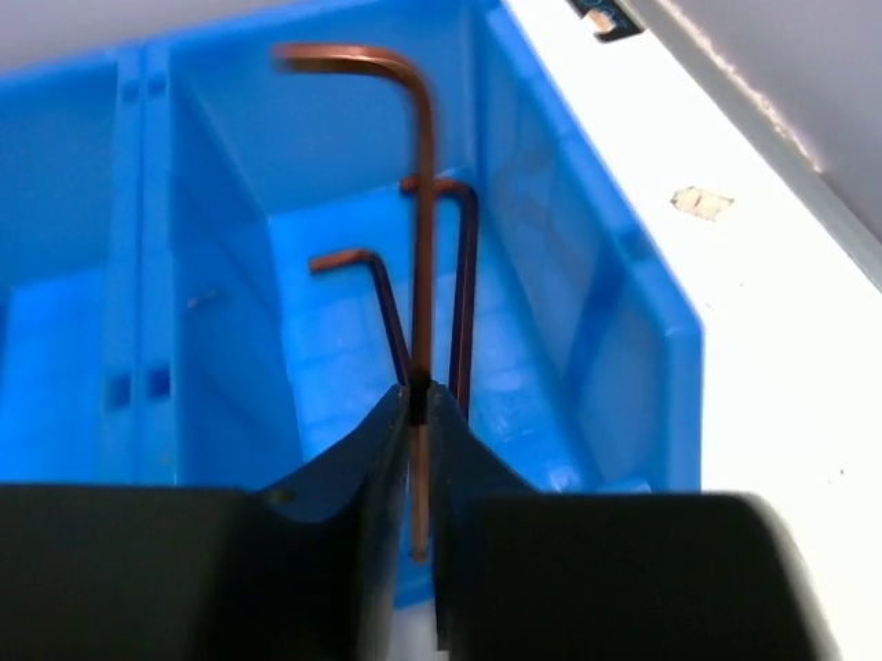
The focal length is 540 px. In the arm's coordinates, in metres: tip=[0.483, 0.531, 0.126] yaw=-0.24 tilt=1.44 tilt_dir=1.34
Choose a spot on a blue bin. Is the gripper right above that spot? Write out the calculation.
Blue bin: at (72, 113)
Going straight down, the gripper lands at: (418, 398)
Offset right in the image ≈ -0.160 m
Offset up in the image ≈ 0.145 m
Image right, in the arm's axes = (cos(yaw), sin(yaw)) = (cos(-0.24), sin(-0.24)) = (0.971, -0.238)
Image up, in the arm's axes = (-sin(yaw), cos(yaw)) = (0.238, 0.971)
Move = offset right · image right + offset up · image up = -0.160 · (0.971, -0.238) + 0.145 · (0.238, 0.971) = (-0.121, 0.179) m
Goal = tip + move = (0.483, 0.531) + (-0.121, 0.179) = (0.362, 0.710) m
Length of the move = √((-0.121)² + 0.179²) = 0.216 m
Lined up (within 0.02 m)? 0.216 ≥ 0.02, so no
